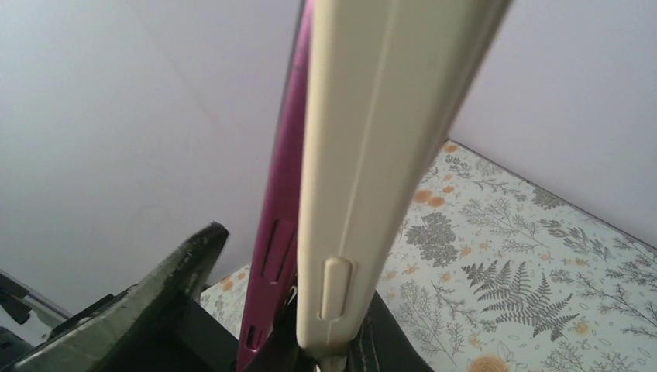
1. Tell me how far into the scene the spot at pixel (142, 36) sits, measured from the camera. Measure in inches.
23.3 in
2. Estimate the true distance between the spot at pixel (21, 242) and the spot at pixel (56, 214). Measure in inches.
3.9 in
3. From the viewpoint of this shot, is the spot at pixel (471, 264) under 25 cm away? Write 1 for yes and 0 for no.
0
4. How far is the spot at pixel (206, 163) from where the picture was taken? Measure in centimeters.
73.0 cm
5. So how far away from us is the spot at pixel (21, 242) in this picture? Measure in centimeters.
69.6 cm
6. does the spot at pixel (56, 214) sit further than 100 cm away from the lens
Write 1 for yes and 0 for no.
0
